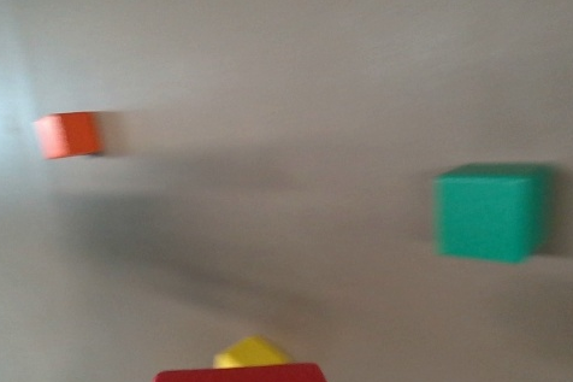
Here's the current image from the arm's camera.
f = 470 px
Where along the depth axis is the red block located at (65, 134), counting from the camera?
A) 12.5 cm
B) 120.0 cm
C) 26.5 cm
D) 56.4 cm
D
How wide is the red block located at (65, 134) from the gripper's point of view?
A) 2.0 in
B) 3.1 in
A
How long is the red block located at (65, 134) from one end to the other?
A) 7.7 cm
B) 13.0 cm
A
